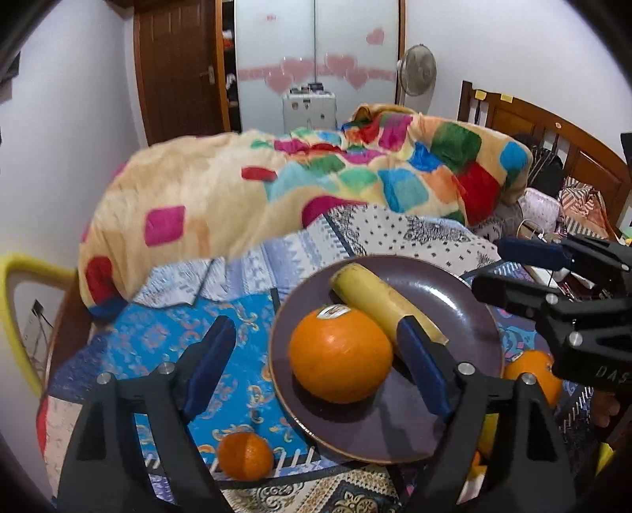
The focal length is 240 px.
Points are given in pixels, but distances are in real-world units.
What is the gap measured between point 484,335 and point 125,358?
336 mm

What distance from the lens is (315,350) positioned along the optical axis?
12.3cm

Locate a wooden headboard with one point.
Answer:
(553,134)

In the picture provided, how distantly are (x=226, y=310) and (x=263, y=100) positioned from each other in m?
1.87

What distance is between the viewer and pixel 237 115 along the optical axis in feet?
5.28

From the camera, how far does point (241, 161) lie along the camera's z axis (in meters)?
0.56

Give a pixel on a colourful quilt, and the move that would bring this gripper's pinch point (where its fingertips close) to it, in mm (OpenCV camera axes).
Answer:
[277, 186], offset (-76, -166, 316)

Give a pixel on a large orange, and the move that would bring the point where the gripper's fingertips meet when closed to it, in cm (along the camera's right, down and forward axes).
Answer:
(341,355), offset (1.3, 1.8, -1.2)

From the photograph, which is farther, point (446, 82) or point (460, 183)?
point (446, 82)

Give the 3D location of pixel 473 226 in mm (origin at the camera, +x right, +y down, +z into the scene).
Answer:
(395, -71, 521)

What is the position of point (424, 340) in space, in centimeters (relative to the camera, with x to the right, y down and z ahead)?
(4.4, 3.5, 8.9)

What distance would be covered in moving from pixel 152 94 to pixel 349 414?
275.6cm

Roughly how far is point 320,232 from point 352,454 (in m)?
0.30

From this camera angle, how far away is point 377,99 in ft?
5.75

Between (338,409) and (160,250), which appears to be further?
(160,250)

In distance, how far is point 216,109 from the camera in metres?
1.92

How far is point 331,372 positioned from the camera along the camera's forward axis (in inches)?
4.56

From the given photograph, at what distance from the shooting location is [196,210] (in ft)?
1.33

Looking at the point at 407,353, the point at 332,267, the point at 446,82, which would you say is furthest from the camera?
the point at 446,82

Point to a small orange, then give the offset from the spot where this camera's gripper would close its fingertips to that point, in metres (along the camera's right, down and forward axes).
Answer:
(245, 456), offset (-0.042, 0.085, -0.029)

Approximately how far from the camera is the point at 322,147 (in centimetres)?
78.9

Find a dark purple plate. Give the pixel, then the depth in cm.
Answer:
(446, 300), 20.7 cm
